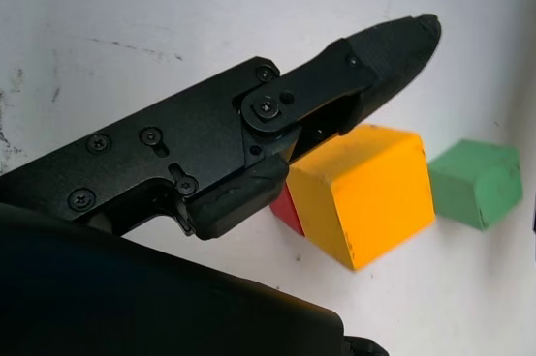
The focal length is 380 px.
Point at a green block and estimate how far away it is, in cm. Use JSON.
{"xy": [475, 180], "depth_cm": 26.4}
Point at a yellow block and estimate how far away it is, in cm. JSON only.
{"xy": [359, 190], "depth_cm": 15.4}
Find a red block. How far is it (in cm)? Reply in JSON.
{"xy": [284, 209], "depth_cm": 21.5}
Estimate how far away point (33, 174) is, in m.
0.07
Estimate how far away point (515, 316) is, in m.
0.45
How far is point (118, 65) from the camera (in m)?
0.18
